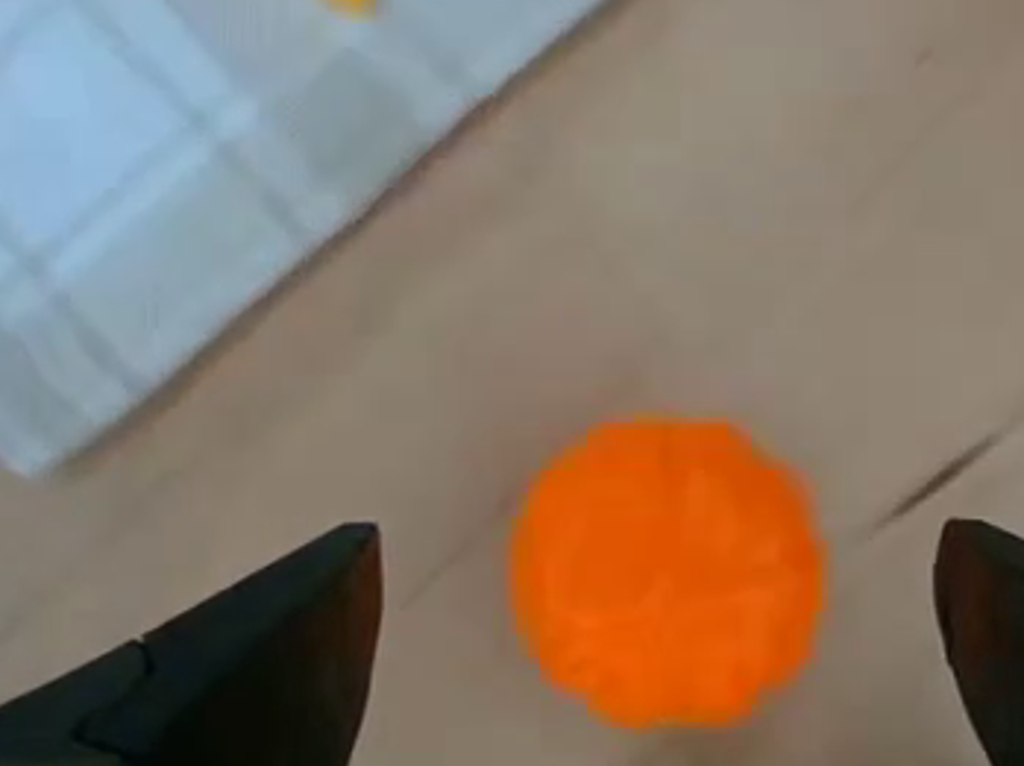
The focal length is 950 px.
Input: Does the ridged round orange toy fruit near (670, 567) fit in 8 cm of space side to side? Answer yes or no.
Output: yes
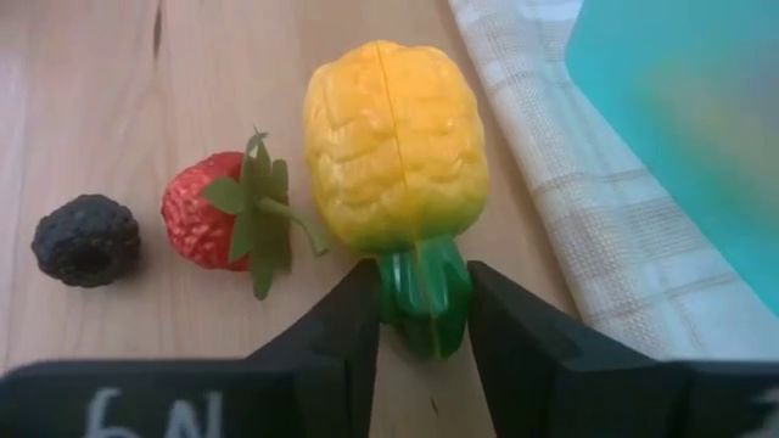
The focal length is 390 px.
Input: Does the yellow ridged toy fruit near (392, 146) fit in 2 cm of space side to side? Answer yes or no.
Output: no
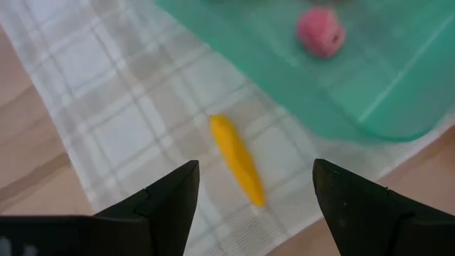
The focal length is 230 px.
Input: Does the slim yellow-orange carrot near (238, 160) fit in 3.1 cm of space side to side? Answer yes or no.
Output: yes
